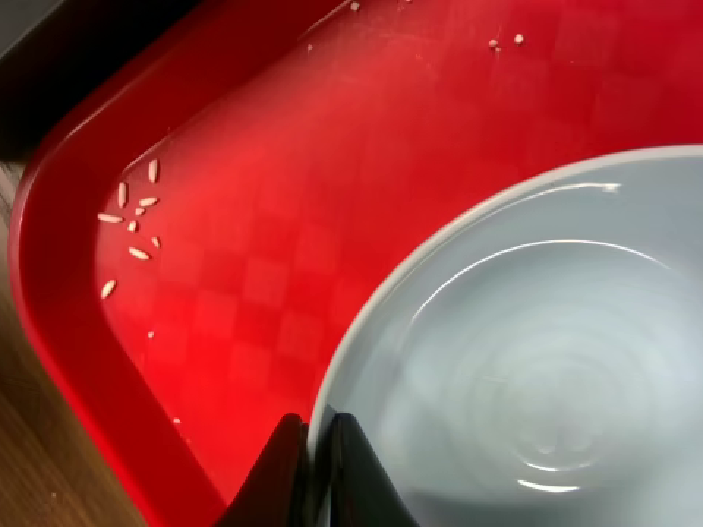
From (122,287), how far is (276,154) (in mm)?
59

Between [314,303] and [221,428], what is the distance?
4.7 cm

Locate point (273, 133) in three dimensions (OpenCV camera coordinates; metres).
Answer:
(-0.020, -0.033, 0.122)

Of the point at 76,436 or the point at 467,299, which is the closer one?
the point at 467,299

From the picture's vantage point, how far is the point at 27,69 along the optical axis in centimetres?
9.0

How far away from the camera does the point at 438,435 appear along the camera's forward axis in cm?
12.2

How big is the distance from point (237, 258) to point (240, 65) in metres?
0.049

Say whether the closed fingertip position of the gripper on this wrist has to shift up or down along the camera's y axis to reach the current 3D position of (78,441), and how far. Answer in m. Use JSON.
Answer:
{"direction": "down", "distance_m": 0.022}

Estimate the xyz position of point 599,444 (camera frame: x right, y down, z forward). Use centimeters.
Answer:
(6.2, 4.6, 12.4)

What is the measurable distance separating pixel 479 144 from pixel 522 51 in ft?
0.074

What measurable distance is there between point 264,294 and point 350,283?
0.024 meters

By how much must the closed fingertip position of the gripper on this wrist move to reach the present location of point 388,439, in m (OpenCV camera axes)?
(0.016, 0.009, 0.023)

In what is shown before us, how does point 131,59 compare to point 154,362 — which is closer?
point 131,59

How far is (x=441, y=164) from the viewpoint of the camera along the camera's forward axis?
0.119 metres

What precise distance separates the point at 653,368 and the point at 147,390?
0.134 meters

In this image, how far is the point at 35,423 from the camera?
5.74 inches

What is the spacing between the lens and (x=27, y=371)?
0.469ft

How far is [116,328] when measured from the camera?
0.134 meters

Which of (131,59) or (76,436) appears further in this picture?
(76,436)

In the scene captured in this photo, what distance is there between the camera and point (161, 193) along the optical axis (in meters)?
0.127

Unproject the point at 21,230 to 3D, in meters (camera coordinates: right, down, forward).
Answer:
(-0.085, -0.008, 0.116)

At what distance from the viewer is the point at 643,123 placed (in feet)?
0.371

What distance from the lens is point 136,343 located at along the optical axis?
0.442 ft

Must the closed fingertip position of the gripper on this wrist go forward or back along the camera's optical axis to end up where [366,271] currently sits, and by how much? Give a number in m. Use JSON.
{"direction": "forward", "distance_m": 0.030}

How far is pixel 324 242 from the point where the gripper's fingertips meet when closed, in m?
0.050
